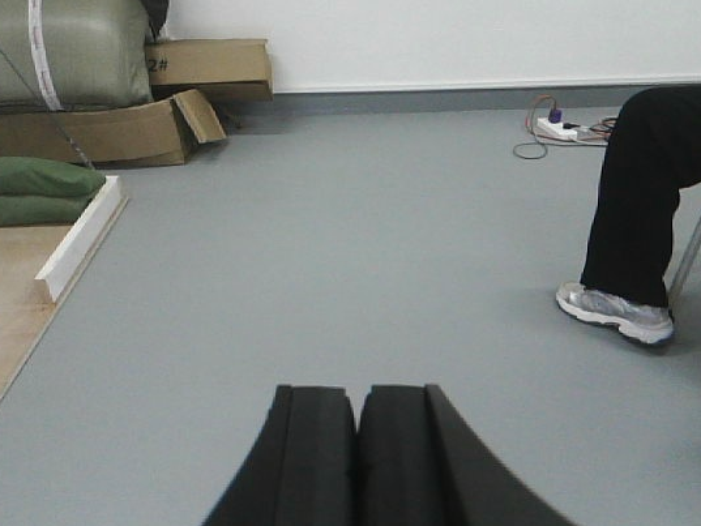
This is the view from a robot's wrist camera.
[INFO] camera distance difference the point at (418, 358) vs the point at (671, 475) (meters): 0.30
[INFO] camera distance difference the point at (637, 28) vs the point at (585, 279) (meters): 1.21
[INFO] camera distance difference the point at (449, 189) vs the point at (479, 243) (meters): 0.33
[INFO] 3D distance between the point at (585, 279) and the point at (479, 243) (meters): 0.42
[INFO] distance the point at (671, 475) to the point at (418, 358) (meters): 0.57
[INFO] the point at (62, 55) depth value (meters): 2.32
